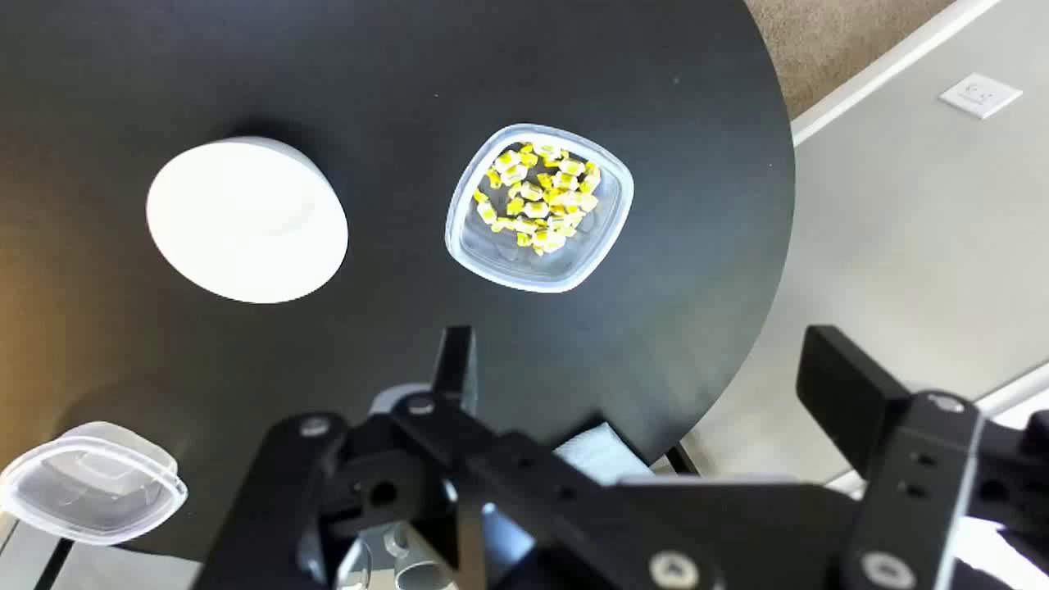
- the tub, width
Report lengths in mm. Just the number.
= 173
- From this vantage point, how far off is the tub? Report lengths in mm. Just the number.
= 664
